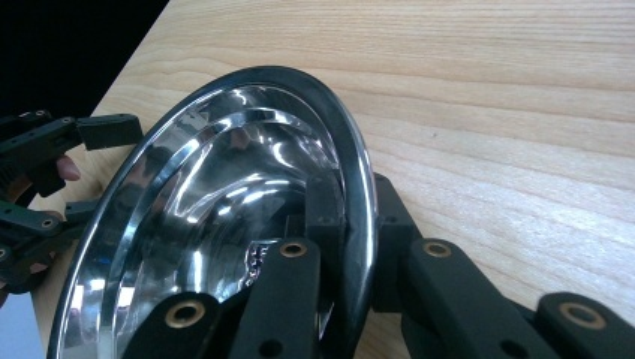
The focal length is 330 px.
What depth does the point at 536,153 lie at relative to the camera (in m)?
0.10

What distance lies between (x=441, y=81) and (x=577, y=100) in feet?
0.15

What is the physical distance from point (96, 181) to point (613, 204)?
0.33m

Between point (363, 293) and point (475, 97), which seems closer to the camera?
point (363, 293)

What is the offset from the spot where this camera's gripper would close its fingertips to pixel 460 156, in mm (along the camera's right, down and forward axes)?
(42, -17, 2)

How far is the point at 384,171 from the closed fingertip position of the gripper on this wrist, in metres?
0.03

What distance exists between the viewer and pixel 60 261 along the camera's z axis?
25.2 cm

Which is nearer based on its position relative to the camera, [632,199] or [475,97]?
[632,199]

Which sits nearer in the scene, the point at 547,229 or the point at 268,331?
the point at 268,331

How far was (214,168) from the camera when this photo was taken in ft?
0.50

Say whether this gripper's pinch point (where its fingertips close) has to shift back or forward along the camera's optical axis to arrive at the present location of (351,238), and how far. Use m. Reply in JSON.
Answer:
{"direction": "back", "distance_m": 0.037}

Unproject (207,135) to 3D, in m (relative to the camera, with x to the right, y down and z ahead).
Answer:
(-0.051, -0.021, 0.153)

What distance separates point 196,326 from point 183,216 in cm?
10.9

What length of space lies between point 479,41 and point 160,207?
0.517 ft

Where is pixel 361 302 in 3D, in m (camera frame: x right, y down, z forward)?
(0.010, 0.027, 0.070)

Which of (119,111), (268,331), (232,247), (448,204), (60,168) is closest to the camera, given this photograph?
(268,331)

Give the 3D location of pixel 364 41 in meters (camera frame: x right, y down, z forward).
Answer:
(0.025, -0.072, 0.166)

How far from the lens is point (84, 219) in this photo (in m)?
0.18

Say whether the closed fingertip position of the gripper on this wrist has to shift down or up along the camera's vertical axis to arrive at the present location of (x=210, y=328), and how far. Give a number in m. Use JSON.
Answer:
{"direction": "down", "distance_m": 0.016}

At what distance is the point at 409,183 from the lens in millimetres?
120

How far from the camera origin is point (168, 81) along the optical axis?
282 millimetres

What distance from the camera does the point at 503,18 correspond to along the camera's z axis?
0.13 meters

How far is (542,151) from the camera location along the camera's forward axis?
0.329 ft

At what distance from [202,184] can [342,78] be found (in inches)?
3.40

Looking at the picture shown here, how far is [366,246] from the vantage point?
73mm

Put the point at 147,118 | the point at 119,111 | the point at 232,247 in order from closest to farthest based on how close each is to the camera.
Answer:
1. the point at 232,247
2. the point at 147,118
3. the point at 119,111

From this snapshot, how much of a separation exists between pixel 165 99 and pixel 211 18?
86 millimetres
